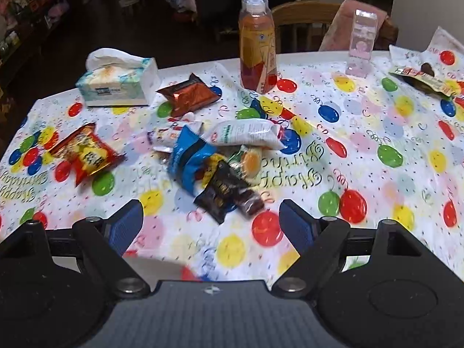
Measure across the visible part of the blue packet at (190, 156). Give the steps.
Actual size ≈ 7.3 cm
Edge pixels: (178, 181), (200, 137)
Apparent size = √((200 - 178)² + (181 - 137)²) = 49 px
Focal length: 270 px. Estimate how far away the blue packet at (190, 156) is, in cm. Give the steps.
Depth = focal length · actual size / apparent size = 270 · 7.3 / 49 = 40.2 cm
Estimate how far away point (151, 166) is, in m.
0.45
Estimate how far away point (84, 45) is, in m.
2.52
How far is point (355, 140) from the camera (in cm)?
42.1
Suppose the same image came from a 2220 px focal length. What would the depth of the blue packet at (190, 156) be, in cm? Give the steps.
Depth = focal length · actual size / apparent size = 2220 · 7.3 / 49 = 330.7 cm
